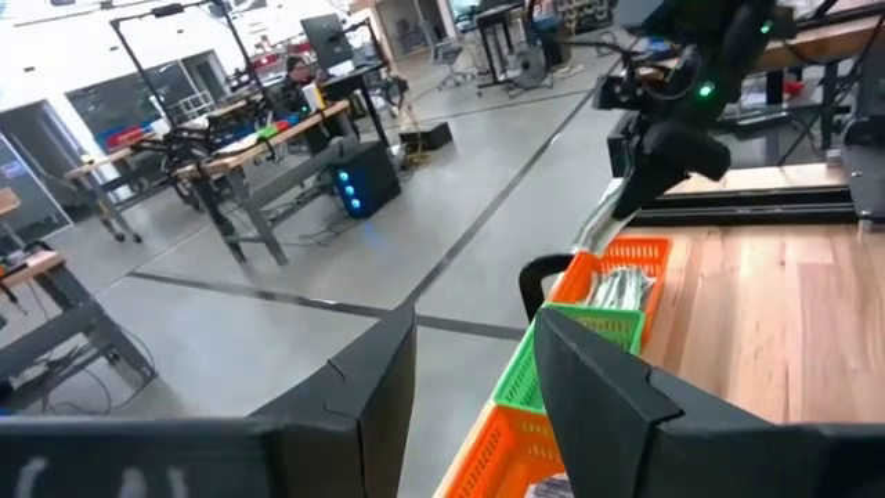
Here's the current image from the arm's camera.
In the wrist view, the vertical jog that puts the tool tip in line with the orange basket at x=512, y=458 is 273 millimetres down.
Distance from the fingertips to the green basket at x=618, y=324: 414 millimetres.
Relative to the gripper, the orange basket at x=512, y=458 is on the right.
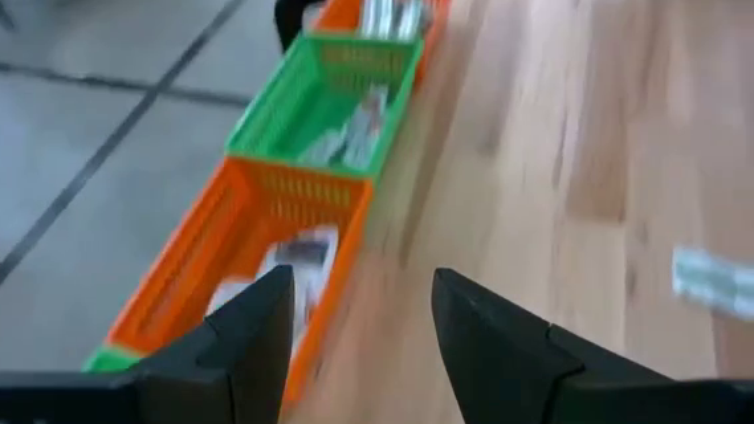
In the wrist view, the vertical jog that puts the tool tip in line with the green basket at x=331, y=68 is 50 millimetres up.
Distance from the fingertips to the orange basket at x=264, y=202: 234 millimetres.
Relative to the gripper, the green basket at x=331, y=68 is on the left.
